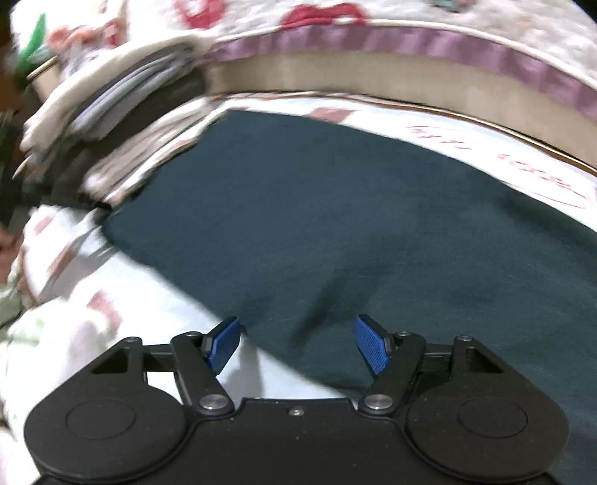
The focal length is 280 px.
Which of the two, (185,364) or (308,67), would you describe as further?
(308,67)

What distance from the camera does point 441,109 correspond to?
12.99 inches

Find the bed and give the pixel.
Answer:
(156, 299)

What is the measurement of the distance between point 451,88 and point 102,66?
0.524 metres

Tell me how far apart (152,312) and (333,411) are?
6.65 inches

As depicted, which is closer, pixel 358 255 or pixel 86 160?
pixel 358 255

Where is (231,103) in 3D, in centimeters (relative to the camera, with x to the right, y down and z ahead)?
(-13.7, -31.4, 50.2)

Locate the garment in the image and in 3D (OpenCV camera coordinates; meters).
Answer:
(335, 209), at (0.028, -0.036, 0.211)

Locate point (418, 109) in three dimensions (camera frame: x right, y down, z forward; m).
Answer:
(0.176, -0.215, 0.339)

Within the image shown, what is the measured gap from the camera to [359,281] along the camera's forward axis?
171 millimetres

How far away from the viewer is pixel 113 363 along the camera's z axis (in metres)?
0.071

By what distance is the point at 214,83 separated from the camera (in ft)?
1.794

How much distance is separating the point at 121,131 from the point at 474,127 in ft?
1.725

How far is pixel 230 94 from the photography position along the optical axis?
21.44 inches

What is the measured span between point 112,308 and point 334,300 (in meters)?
0.174

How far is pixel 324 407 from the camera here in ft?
0.185

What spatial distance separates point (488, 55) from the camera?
0.714ft

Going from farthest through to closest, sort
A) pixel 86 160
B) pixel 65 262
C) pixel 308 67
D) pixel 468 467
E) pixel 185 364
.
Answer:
1. pixel 308 67
2. pixel 86 160
3. pixel 65 262
4. pixel 185 364
5. pixel 468 467

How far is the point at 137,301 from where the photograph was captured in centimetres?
18.9
